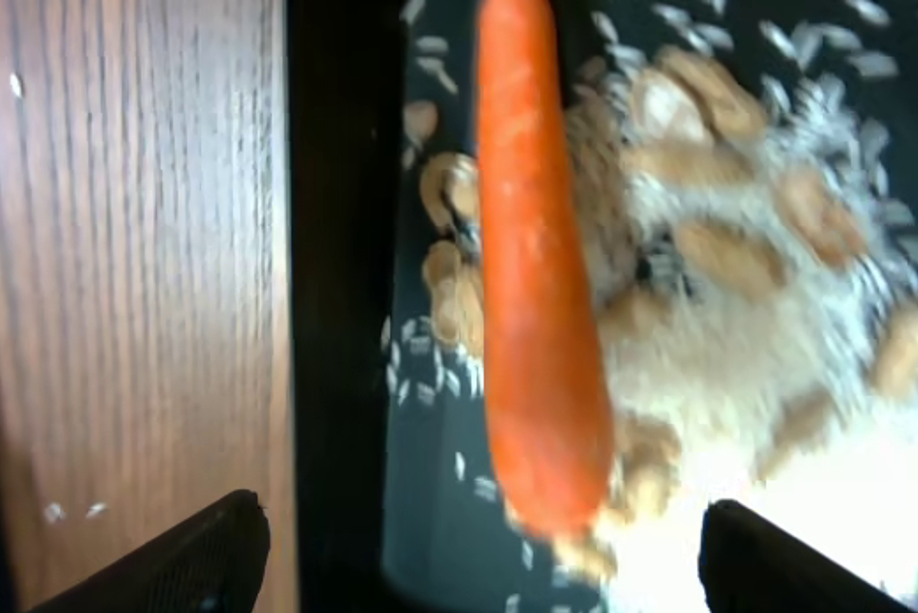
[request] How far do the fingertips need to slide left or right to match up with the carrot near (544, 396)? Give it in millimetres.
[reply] Should be 14 mm right.
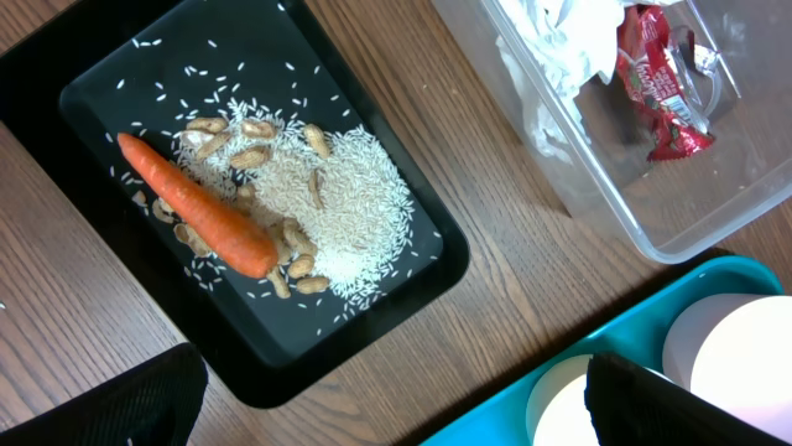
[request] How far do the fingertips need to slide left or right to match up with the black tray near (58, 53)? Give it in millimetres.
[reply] Should be 214 mm left.
